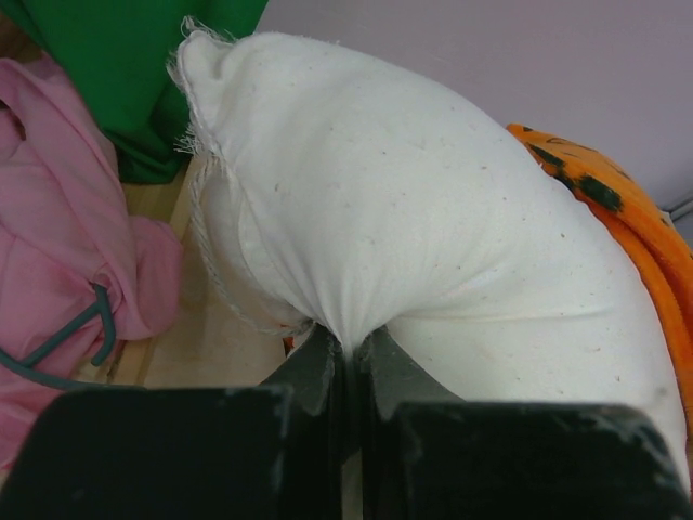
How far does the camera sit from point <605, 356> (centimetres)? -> 16 centimetres
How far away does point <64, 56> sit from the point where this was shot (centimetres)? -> 33 centimetres
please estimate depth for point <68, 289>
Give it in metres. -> 0.28 metres
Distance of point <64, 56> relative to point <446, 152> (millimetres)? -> 342 millimetres
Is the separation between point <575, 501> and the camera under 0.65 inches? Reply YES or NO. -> NO
